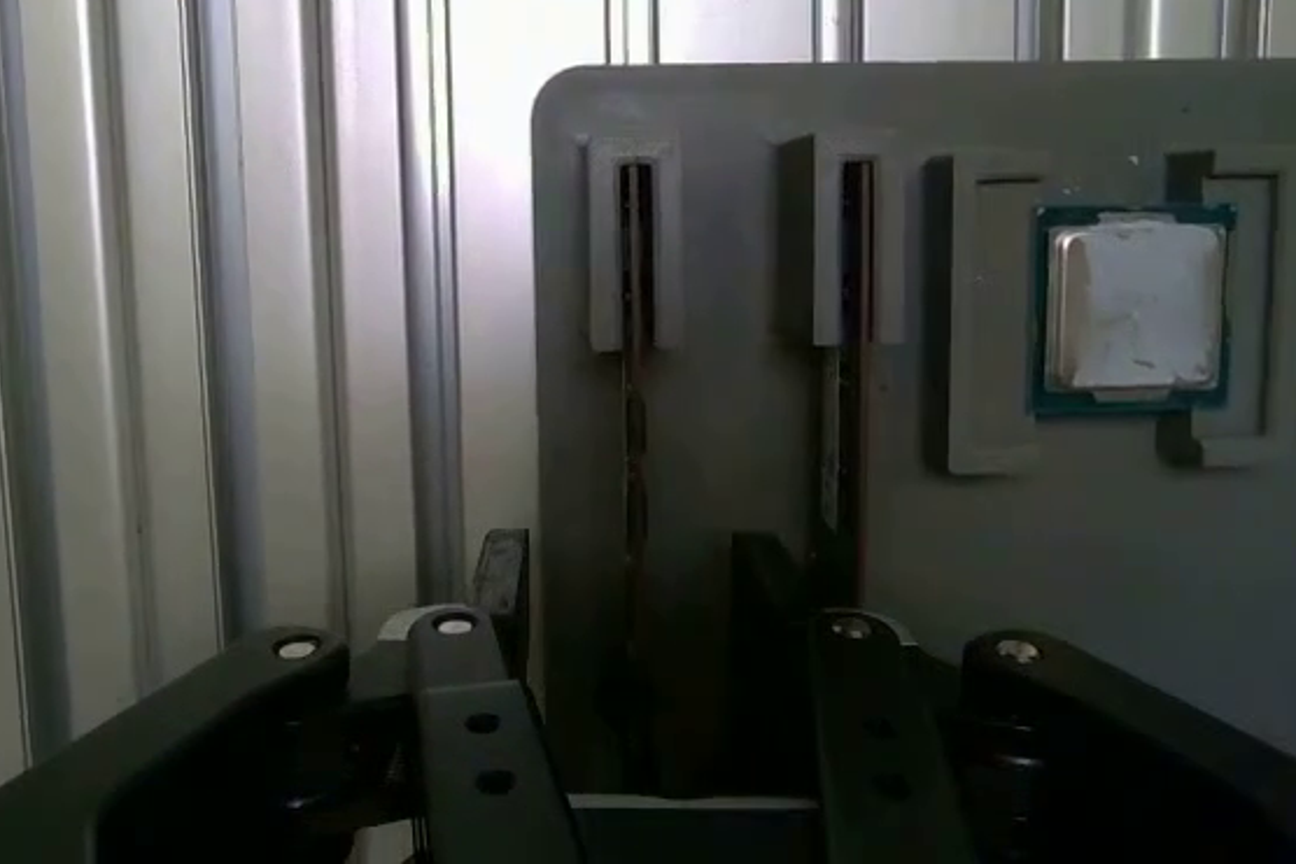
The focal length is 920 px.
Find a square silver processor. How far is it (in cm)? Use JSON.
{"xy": [1129, 308], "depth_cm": 16.0}
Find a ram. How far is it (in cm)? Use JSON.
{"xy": [632, 341], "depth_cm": 15.3}
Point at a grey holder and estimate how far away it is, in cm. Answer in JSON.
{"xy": [733, 422], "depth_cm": 17.0}
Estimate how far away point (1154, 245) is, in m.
0.159
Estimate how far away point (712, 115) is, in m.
0.165
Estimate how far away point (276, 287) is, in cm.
17.4
